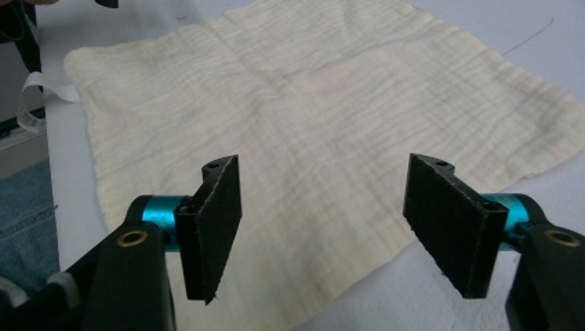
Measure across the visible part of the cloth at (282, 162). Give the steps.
Real size ≈ 30.6 cm
Edge pixels: (103, 210), (558, 89)
Size in the image = √((558 − 103)² + (210 − 89)²) = 471 px
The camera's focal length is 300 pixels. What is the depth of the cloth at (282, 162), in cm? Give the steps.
Depth = focal length × real size / size in the image = 300 × 30.6 / 471 = 19.5 cm
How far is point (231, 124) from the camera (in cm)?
21.6
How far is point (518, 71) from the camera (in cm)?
21.3
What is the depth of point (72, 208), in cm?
19.2
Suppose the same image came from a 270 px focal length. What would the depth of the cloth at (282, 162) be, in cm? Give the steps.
Depth = focal length × real size / size in the image = 270 × 30.6 / 471 = 17.5 cm
